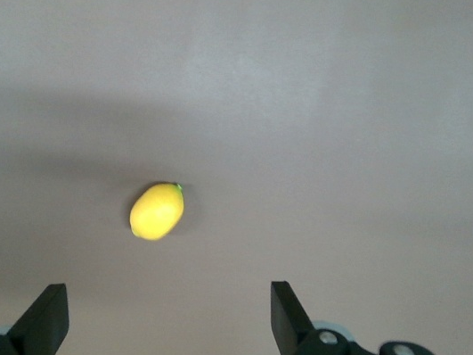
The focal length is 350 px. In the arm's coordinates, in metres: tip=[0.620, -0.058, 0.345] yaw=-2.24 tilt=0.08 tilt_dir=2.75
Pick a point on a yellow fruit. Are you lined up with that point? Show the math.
Yellow fruit: at (158, 210)
Going straight down, the gripper lands at: (178, 158)
Error right in the picture ≈ -0.027 m
Error up in the picture ≈ -0.060 m
Picture right, in the arm's axes = (cos(yaw), sin(yaw)) = (cos(-2.24), sin(-2.24)) = (-0.620, -0.784)
Picture up, in the arm's axes = (-sin(yaw), cos(yaw)) = (0.784, -0.620)
Move = error right × picture right + error up × picture up = -0.027 × (-0.620, -0.784) + (-0.060) × (0.784, -0.620) = (-0.030, 0.058) m
New position = tip + move = (0.620, -0.058) + (-0.030, 0.058) = (0.590, 0.000) m
Length of the move = √((-0.030)² + 0.058²) = 0.065 m
Lined up (within 0.02 m)? 0.065 ≥ 0.02, so no
